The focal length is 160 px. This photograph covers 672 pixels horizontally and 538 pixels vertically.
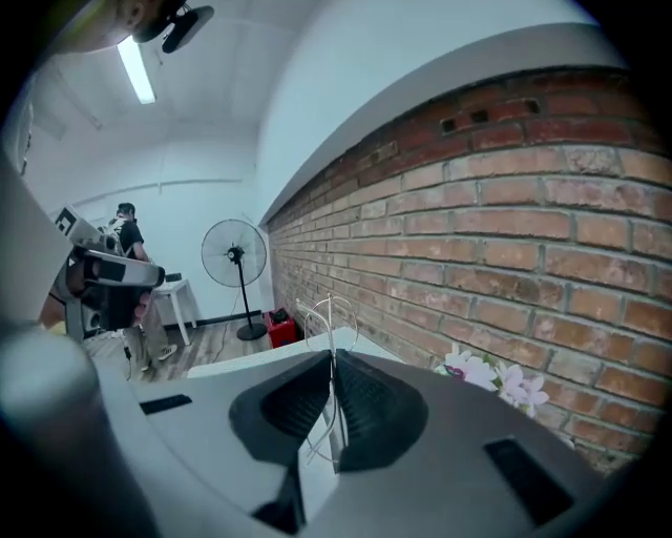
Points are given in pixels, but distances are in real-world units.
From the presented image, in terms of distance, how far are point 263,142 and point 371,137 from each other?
1.680 meters

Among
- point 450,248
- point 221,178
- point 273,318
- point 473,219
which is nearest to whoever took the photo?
point 473,219

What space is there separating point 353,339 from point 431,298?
31.8 centimetres

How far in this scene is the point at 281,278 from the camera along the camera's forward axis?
1.568 m

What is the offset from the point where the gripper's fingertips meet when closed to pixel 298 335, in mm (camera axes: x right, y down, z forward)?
(-298, 480, 1086)

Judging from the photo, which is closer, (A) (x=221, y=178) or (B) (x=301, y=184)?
(B) (x=301, y=184)

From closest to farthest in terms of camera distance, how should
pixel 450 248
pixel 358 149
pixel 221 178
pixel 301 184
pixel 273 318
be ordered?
pixel 450 248, pixel 358 149, pixel 301 184, pixel 273 318, pixel 221 178

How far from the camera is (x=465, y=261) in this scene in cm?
26.8

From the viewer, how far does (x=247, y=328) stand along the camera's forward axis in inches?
72.48

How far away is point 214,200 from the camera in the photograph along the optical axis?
5.591ft

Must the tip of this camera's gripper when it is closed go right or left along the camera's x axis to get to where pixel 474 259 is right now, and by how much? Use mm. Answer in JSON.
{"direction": "right", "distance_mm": 274}

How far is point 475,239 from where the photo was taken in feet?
0.812

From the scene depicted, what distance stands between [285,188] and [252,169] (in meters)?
1.696

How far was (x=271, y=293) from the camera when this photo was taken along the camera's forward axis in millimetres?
2186

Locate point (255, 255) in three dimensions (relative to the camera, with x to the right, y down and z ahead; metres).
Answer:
(-0.916, -0.148, 1.670)

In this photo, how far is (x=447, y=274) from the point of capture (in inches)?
11.91

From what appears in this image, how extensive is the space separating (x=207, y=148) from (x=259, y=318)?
8.398 feet

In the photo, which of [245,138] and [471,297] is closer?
[471,297]

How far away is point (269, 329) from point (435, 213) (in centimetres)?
113.8

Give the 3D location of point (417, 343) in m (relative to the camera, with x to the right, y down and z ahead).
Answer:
(0.213, 0.196, 0.372)

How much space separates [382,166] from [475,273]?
37.6cm

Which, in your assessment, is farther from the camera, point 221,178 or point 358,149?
point 221,178

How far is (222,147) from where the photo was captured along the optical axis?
1.605 meters

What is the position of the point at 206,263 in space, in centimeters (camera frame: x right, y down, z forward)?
(-141.4, -6.2, 143.4)

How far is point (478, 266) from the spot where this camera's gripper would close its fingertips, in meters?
0.318

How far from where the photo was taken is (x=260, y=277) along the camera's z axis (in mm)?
2099

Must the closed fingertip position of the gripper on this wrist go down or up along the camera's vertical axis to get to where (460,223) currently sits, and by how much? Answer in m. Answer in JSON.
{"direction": "up", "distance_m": 0.146}
